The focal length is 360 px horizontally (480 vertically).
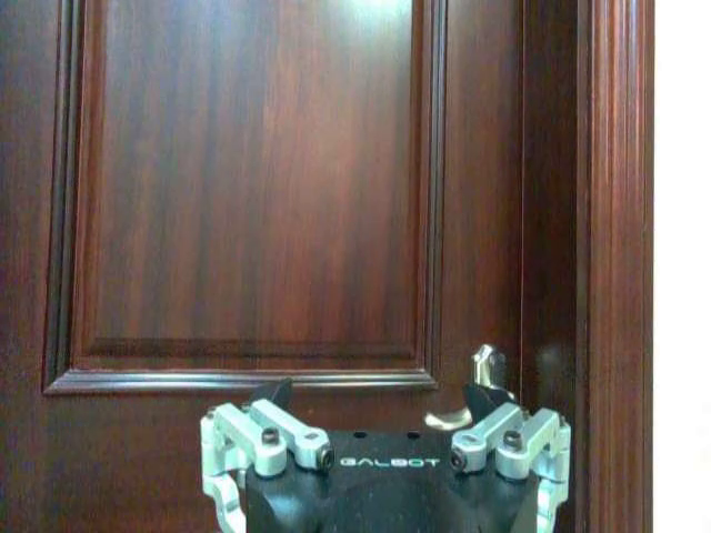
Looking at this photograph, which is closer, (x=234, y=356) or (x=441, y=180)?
(x=234, y=356)

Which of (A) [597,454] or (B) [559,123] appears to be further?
(B) [559,123]

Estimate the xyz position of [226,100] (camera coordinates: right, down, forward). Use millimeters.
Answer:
(-160, -147, 429)

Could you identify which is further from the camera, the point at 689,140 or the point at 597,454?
the point at 689,140

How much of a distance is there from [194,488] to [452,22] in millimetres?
530

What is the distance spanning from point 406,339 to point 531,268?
0.568 ft

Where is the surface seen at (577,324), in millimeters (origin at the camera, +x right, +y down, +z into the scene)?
(235, 48, 394)

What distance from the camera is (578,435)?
1.265 ft

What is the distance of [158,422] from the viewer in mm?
393

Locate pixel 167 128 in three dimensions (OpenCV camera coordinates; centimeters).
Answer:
(-22.3, -11.9, 41.6)

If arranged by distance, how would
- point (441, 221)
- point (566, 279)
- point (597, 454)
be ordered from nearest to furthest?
point (597, 454) → point (566, 279) → point (441, 221)

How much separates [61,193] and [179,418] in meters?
0.22

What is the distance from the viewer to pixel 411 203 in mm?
462

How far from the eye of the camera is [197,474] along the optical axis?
0.40 meters

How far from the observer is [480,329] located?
1.536 ft

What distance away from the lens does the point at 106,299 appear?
396 millimetres

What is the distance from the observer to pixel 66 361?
38.4 centimetres

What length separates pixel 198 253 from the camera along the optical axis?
0.42 m

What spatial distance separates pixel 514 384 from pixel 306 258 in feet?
0.96

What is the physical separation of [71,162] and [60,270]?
0.09 m

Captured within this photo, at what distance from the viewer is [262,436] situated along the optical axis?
0.13m

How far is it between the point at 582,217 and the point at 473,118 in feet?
0.54

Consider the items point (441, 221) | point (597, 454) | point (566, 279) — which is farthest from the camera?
point (441, 221)
